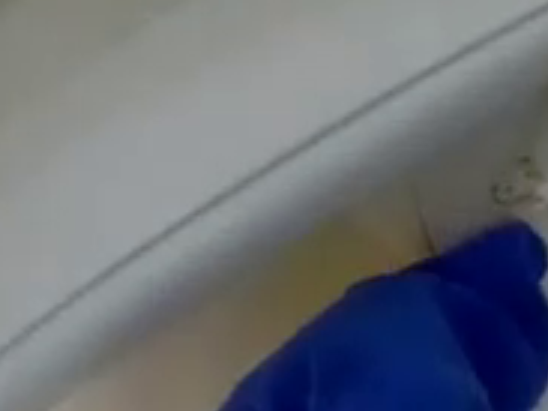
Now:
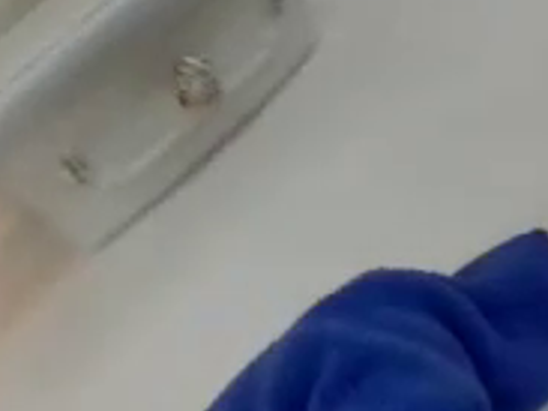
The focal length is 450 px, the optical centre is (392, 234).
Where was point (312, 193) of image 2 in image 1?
out of view
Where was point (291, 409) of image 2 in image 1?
on the gripper
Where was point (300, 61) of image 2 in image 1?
out of view
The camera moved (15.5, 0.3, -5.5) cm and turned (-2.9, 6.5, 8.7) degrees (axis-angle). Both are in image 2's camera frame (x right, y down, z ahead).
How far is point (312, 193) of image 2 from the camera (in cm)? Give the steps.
Match in image 1: out of view, so can't triangulate
Estimated depth ≈ 19.3 cm
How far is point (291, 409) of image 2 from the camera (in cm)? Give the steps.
Match in image 1: it moves with the camera, so can't triangulate
Estimated depth ≈ 9.9 cm
